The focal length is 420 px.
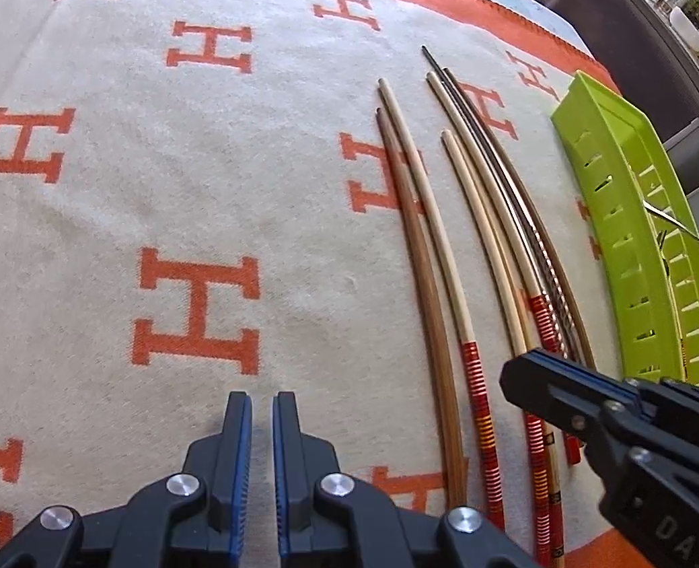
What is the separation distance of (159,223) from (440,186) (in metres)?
0.137

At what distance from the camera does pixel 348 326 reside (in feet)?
0.532

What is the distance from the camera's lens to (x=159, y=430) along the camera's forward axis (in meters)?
0.124

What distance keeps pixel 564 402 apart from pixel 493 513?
7.1 centimetres

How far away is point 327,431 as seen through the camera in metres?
0.145

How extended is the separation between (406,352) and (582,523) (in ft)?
0.493

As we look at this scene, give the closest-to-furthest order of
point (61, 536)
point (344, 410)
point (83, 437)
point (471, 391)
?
point (61, 536) → point (83, 437) → point (344, 410) → point (471, 391)

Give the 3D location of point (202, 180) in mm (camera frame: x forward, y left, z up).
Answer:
(161, 60, 44)

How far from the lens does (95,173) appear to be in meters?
0.144

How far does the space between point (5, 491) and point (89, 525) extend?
3.12 inches

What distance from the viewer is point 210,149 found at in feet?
0.548

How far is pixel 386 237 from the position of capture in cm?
18.3

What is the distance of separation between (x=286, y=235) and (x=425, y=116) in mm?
120

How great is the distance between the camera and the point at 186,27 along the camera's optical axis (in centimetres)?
19.0

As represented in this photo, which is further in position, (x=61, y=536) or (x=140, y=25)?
(x=140, y=25)

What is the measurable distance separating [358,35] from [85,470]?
27.4 centimetres

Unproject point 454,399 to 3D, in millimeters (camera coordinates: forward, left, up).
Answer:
(164, -45, -47)

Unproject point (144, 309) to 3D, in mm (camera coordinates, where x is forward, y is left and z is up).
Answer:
(135, 73, -9)

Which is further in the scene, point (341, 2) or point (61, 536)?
point (341, 2)

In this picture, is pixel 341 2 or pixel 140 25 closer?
pixel 140 25

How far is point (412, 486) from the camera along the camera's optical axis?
149 mm

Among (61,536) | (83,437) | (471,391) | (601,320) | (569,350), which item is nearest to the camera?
(61,536)

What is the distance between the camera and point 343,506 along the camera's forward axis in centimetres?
7.3
